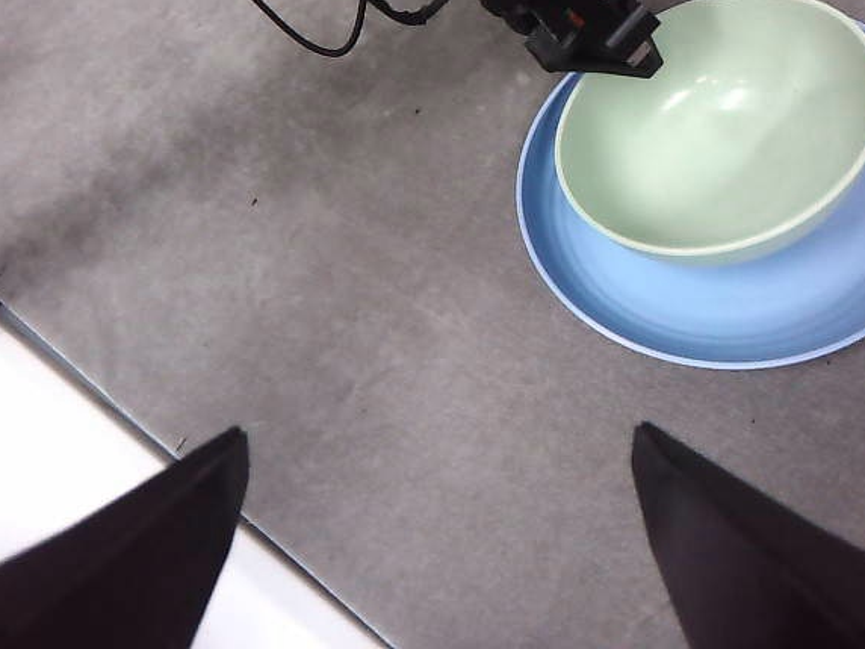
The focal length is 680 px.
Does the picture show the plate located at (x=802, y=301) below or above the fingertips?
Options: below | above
above
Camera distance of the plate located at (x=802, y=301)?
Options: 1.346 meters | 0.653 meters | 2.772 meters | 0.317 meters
0.317 meters
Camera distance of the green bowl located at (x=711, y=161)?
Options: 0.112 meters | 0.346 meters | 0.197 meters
0.346 meters
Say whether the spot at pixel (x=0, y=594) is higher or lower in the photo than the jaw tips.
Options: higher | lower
lower
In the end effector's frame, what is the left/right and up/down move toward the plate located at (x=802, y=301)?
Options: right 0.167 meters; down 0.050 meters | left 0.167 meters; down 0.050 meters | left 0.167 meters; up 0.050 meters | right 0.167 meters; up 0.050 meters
right 0.167 meters; down 0.050 meters
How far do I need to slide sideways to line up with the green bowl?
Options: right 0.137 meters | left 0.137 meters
right 0.137 meters
